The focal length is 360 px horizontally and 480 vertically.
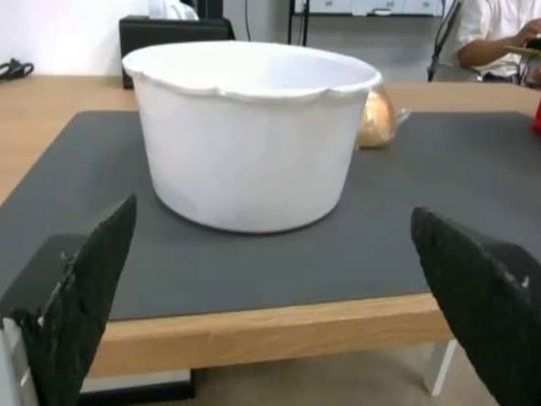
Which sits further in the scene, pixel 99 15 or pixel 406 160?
pixel 99 15

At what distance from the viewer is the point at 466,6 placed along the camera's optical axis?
2.108 metres

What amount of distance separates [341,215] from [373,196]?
58 millimetres

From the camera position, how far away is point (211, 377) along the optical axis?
1.187 meters

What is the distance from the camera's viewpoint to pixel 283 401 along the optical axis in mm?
1145

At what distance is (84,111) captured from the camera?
1.850ft

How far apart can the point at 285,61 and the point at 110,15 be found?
20.39 inches

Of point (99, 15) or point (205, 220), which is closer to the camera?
point (205, 220)

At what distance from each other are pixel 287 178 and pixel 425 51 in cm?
353.6

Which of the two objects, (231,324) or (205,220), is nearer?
(231,324)

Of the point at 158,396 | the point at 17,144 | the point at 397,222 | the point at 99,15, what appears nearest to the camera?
the point at 397,222

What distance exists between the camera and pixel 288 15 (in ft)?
9.795

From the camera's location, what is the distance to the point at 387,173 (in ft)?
1.474

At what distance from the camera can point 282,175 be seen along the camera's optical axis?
0.955 feet

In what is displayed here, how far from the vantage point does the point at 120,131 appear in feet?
1.598

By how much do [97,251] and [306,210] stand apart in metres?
0.236

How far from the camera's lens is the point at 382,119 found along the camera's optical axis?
19.22 inches

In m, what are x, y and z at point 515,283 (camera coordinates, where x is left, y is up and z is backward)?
(-0.058, -0.014, -0.088)

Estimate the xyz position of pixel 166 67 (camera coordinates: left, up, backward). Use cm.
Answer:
(11.8, 11.5, -40.0)

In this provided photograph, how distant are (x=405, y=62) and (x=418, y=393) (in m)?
2.702

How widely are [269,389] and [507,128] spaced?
873mm

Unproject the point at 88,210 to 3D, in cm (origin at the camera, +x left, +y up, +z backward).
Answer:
(16.9, -0.5, -31.9)

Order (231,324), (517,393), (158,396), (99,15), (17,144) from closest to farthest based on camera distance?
1. (517,393)
2. (231,324)
3. (17,144)
4. (99,15)
5. (158,396)
